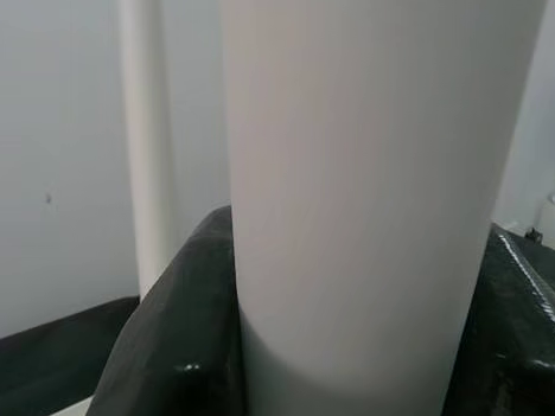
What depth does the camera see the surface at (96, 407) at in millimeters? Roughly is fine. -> Roughly 58 millimeters.
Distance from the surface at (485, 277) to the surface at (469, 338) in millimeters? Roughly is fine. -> Roughly 8 millimeters.
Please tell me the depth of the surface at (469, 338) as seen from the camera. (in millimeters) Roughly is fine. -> Roughly 62 millimeters.
